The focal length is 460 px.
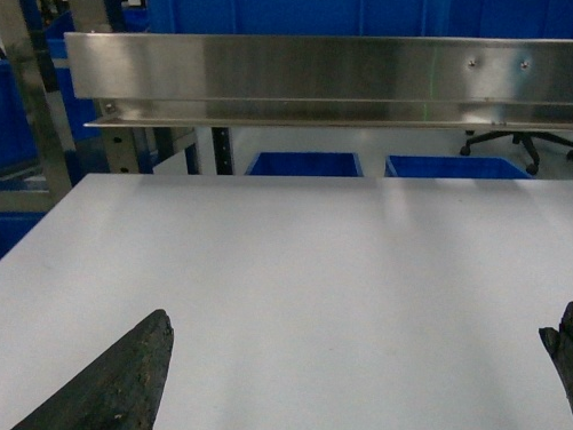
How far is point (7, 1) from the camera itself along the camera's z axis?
59.7 cm

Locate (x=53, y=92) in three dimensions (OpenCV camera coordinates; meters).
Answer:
(-0.321, -0.171, 0.671)

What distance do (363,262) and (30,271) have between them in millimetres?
314

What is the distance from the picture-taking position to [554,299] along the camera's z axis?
38.6cm

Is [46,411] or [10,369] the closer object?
[46,411]

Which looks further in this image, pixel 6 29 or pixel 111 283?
pixel 6 29

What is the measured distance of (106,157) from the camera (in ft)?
2.465

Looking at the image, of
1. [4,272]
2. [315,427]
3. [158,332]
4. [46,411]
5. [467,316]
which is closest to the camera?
[46,411]

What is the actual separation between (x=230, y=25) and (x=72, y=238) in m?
0.278

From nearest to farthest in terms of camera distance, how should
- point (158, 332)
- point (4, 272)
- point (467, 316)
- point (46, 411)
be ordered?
point (46, 411), point (158, 332), point (467, 316), point (4, 272)

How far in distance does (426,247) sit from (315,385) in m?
0.205

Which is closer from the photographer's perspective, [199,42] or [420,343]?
[420,343]

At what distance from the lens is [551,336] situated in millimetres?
93

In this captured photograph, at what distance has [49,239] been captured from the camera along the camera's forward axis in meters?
0.504

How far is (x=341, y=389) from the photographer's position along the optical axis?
0.317m

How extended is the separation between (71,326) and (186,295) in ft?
0.302

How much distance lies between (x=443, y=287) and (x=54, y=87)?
1.920 ft

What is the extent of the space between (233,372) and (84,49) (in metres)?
0.379

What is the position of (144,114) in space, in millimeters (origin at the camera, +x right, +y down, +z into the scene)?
(-164, -117, 557)

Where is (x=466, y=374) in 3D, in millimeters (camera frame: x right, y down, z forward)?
(129, 115, 321)

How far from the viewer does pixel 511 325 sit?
36.2 cm

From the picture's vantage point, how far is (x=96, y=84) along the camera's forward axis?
0.526 metres

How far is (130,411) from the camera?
83 millimetres
